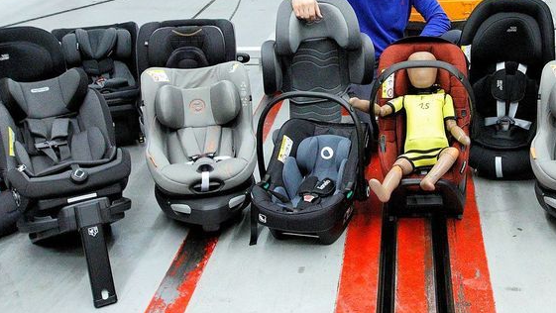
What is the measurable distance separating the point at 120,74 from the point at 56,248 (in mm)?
1759

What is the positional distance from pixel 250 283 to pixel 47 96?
1.79 m

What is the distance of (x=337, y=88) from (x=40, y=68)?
6.02 ft

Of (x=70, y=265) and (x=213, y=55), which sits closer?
(x=70, y=265)

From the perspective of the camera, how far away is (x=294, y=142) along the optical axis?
4678 mm

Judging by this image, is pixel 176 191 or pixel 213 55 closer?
pixel 176 191

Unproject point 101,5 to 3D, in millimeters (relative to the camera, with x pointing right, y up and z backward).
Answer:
(-2114, 1814, -9923)

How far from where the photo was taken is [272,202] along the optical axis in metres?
4.32

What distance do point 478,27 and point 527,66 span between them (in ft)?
1.32

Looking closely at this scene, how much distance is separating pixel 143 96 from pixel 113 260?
1026 mm

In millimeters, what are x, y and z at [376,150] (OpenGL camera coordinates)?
(663, 44, -5536)

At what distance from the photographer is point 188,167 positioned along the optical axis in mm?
4492

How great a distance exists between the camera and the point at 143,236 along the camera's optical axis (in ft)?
15.1

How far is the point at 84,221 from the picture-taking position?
4.03 metres

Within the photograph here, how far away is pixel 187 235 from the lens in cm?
459

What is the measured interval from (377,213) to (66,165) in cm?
173

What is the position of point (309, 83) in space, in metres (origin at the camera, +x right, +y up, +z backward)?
(0.20, 0.46, -5.22)

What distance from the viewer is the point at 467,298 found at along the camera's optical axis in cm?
380

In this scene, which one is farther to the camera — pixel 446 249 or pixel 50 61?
pixel 50 61

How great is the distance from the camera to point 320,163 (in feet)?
14.9

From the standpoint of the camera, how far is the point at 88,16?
9348 mm
